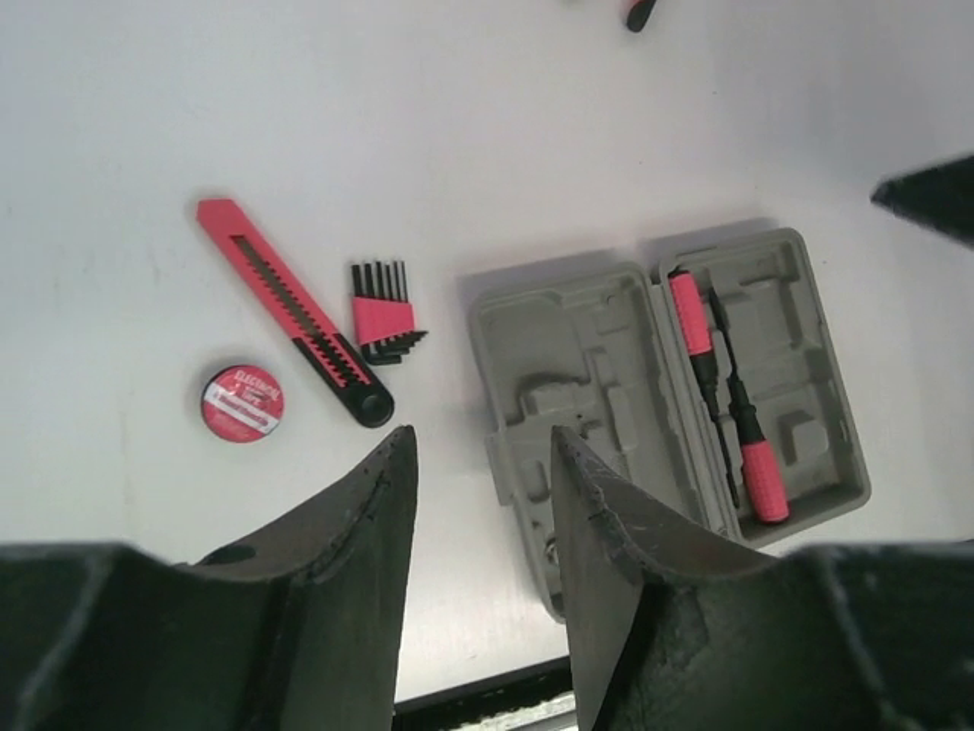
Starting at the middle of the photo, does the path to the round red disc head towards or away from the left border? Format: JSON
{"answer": "towards"}
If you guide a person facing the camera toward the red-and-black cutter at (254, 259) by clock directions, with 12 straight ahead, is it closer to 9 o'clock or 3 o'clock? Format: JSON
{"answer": "3 o'clock"}
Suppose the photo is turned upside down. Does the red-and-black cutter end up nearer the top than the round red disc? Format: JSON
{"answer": "no"}
